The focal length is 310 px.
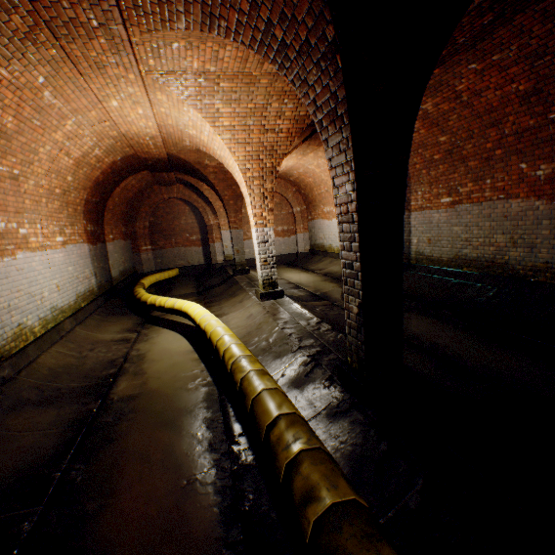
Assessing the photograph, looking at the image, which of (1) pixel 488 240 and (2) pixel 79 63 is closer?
(2) pixel 79 63

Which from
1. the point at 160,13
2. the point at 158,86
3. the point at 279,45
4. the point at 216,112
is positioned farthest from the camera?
the point at 216,112

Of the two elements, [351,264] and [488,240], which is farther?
[488,240]

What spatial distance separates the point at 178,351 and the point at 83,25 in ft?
16.9

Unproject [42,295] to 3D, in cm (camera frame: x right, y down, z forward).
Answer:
(-474, 38, 631)

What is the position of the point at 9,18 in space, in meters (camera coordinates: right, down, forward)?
(-2.87, -2.76, 3.48)

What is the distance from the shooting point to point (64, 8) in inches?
133

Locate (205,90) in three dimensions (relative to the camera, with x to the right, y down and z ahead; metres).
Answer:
(-1.25, -3.26, 5.62)

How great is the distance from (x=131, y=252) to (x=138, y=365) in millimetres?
11352

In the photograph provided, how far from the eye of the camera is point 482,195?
7198 mm

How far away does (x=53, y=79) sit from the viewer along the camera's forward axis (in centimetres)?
475

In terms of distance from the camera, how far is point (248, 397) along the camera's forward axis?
318 cm

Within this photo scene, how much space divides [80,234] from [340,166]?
8578 millimetres

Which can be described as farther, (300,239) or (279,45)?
(300,239)

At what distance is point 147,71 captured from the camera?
5024 millimetres

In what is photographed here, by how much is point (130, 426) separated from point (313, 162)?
1180cm

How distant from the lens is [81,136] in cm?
680

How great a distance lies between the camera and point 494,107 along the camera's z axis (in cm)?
613

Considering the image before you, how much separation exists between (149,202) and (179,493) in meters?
15.3

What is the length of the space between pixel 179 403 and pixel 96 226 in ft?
27.4

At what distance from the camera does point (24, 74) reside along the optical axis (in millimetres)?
4350

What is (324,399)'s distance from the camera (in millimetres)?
3424

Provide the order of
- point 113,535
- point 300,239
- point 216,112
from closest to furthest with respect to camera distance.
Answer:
point 113,535
point 216,112
point 300,239
